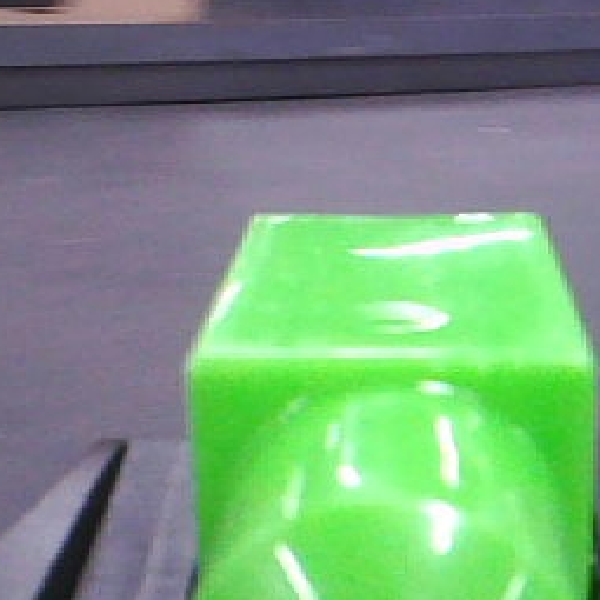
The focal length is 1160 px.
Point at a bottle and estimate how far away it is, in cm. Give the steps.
Pixel: (394, 370)
Edge pixels: (199, 505), (592, 508)
Size in the image = √((592 - 199)² + (508 - 505)²) = 393 px
Actual size ≈ 3.2 cm
Distance from the camera = focal length · actual size / size in the image = 1160 · 3.2 / 393 = 9.4 cm
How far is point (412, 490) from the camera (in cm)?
8.7
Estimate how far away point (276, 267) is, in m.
0.12
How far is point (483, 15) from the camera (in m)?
1.09
